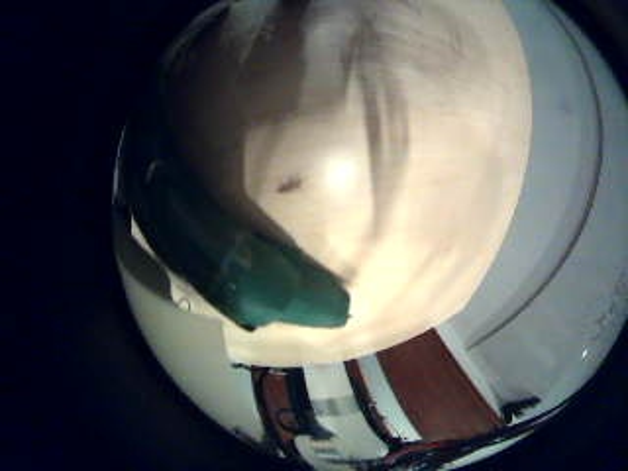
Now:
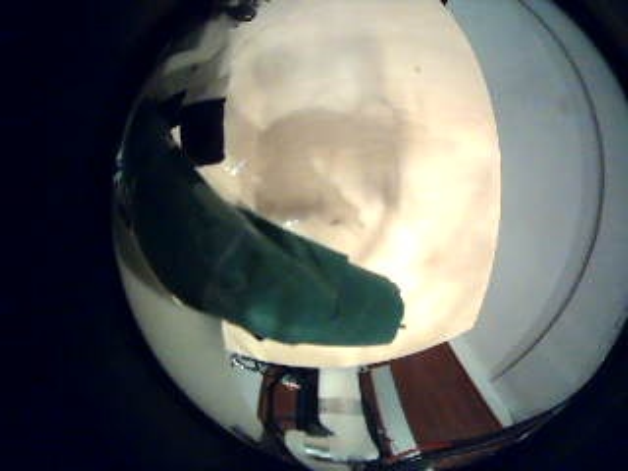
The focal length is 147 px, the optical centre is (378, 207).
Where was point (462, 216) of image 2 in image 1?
[497, 191]
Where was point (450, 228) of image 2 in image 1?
[483, 207]
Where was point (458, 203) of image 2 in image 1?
[498, 170]
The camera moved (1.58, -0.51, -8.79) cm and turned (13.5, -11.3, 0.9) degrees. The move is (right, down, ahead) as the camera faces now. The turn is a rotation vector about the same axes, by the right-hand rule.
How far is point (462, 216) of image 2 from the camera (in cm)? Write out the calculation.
Match in image 1: (497, 191)
Lens distortion: too large to triangulate
Estimated depth: about 17.3 cm
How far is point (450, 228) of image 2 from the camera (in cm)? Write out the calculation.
Match in image 1: (483, 207)
Lens distortion: too large to triangulate
Estimated depth: about 17.3 cm
